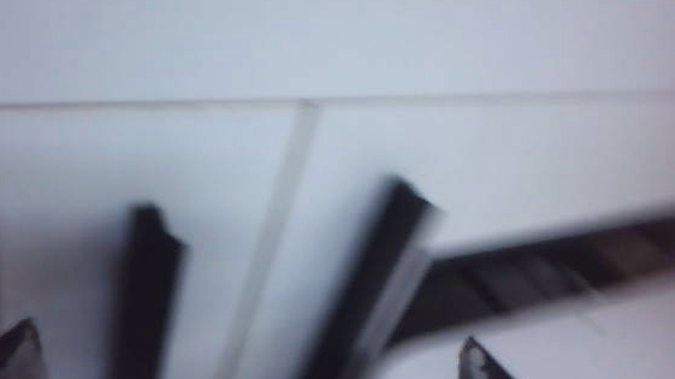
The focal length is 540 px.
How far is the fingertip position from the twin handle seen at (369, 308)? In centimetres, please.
Approx. 8.7 cm.
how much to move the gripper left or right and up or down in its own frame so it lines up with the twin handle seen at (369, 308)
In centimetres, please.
3.1 cm to the right, 5.5 cm down.
